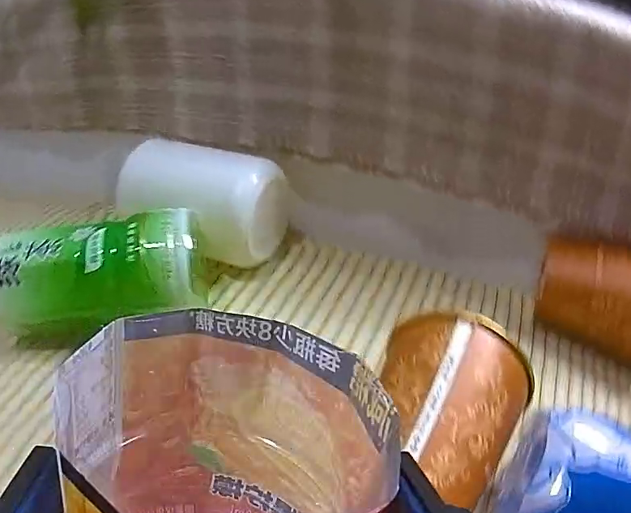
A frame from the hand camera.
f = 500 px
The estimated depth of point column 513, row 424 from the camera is 180 millimetres.
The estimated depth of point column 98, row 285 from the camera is 232 millimetres.
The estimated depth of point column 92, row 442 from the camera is 85 millimetres.
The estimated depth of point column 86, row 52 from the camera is 317 millimetres.
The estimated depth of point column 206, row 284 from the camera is 308 millimetres.
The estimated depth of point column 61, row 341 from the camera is 257 millimetres.
